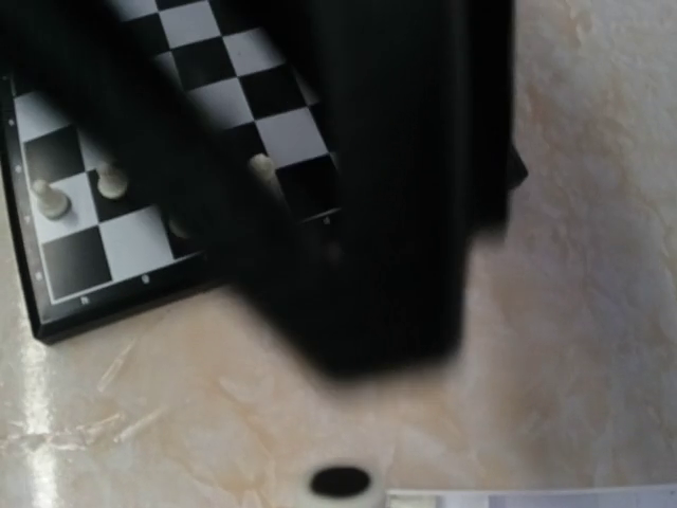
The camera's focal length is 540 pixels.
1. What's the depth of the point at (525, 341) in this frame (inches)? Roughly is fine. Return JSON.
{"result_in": 11}
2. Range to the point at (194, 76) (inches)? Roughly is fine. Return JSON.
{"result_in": 12}
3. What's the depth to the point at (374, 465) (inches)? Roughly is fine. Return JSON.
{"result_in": 10}
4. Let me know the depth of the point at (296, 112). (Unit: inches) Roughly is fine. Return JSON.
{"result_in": 12}
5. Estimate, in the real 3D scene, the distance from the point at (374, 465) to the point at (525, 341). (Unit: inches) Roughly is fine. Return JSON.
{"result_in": 4}
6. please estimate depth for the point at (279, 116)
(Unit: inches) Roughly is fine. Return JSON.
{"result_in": 12}
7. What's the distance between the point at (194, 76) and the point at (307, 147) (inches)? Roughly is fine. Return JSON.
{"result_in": 3}
